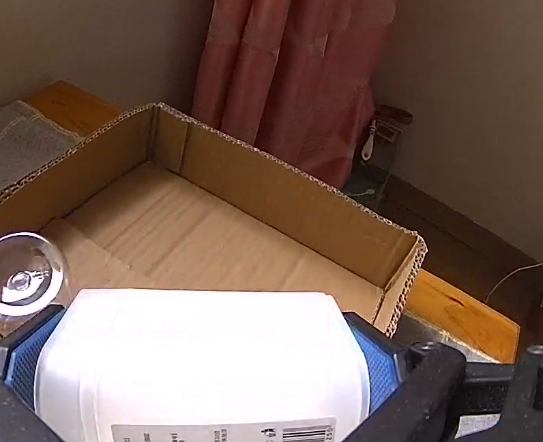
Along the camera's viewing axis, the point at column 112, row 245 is 14.2 in out.
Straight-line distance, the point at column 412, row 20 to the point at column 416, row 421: 50.9 in.
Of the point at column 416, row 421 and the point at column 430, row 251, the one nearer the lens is the point at column 416, row 421.
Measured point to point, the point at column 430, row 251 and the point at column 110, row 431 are 52.7 in apart.
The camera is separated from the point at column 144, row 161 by 17.3 in.
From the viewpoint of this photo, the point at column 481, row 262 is 53.7 in away.
